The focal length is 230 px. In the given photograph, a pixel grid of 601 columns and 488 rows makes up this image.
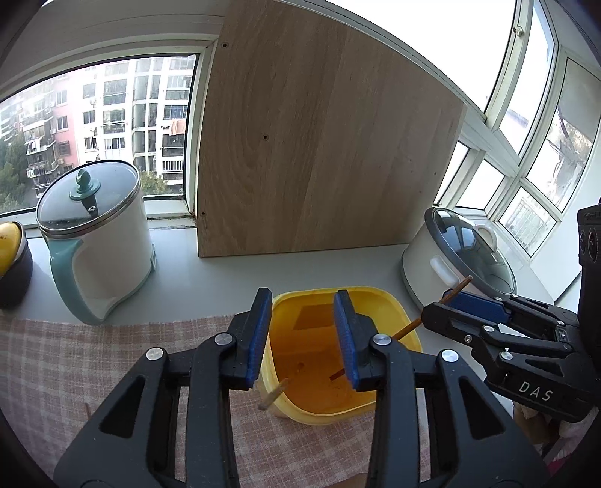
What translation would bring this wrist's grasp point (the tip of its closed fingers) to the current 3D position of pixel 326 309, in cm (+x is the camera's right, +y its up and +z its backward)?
(2.7, -4.1, -10.1)

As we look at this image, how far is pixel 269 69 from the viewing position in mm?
242

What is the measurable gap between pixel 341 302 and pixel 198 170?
274 millimetres

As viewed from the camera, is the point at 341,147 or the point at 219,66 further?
the point at 341,147

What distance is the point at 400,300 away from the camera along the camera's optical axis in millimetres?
426

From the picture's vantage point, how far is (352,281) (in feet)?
1.414

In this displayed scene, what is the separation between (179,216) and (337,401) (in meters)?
0.424

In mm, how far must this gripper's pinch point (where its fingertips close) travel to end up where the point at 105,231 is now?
225

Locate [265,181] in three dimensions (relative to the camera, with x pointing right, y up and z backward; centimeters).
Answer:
(-5.5, 8.4, -33.8)

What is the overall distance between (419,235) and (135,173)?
500 millimetres

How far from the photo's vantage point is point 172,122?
330mm

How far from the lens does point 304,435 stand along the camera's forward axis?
0.203 meters

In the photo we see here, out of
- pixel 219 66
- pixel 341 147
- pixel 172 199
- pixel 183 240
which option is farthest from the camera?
pixel 172 199

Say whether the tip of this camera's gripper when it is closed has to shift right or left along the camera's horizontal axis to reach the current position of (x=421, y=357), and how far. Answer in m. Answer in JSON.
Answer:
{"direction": "right", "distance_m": 0.045}

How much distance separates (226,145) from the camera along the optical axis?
28.4 centimetres

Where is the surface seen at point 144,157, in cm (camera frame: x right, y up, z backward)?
(-29.9, 15.2, -34.8)

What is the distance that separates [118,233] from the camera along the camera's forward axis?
0.681 feet

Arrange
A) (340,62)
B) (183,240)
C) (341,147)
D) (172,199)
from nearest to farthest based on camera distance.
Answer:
(340,62), (341,147), (183,240), (172,199)

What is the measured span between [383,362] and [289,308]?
14.5 centimetres

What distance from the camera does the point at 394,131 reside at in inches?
14.58

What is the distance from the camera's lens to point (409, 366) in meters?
0.061

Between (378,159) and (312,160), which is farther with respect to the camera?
(378,159)

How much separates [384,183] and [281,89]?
27.0 cm

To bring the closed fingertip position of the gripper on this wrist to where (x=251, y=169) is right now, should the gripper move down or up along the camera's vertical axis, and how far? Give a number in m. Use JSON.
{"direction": "up", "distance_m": 0.132}

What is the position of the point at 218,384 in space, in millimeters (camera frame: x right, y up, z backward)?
(-25, -44, -56)

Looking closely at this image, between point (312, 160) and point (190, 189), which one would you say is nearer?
point (312, 160)

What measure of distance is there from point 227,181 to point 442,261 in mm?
363
